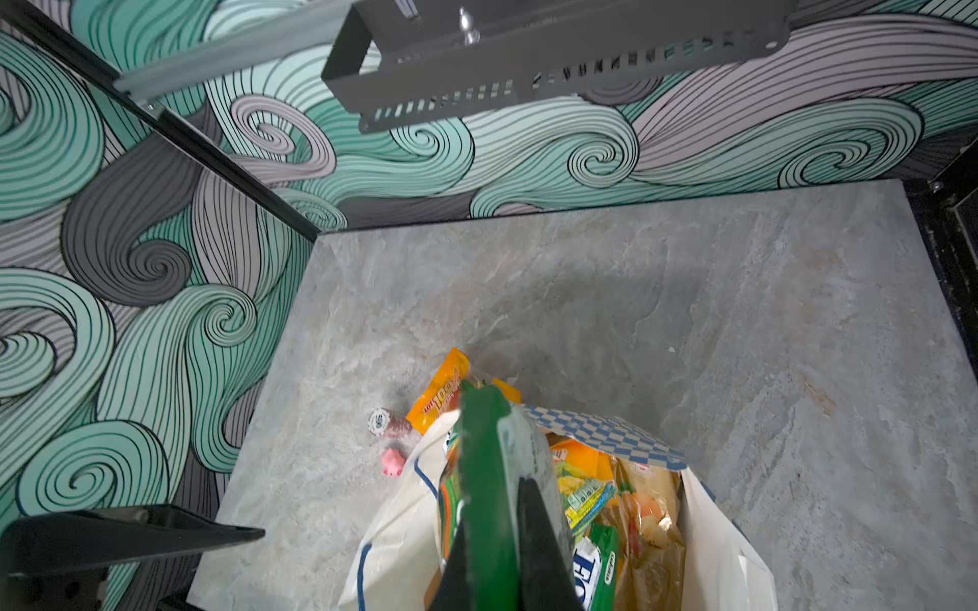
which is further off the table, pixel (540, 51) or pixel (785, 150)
It's pixel (540, 51).
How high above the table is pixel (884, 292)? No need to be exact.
It's 0 cm up.
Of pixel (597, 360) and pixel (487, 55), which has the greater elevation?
Pixel (487, 55) is higher.
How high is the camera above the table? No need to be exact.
It's 54 cm up.
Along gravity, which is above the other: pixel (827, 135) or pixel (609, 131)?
It's pixel (609, 131).
